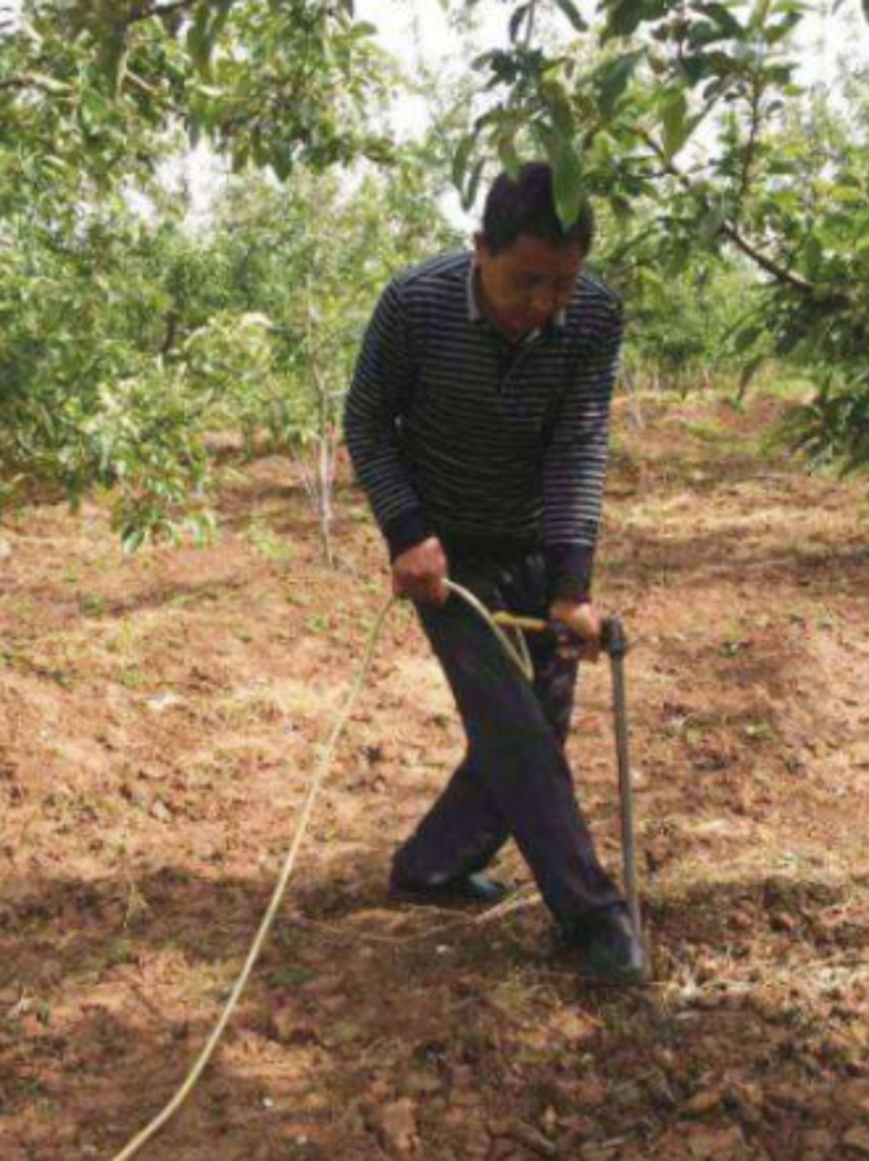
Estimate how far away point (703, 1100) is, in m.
2.168
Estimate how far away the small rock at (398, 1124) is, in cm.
212.1
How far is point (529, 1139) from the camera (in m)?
2.109
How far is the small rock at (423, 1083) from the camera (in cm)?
227.3
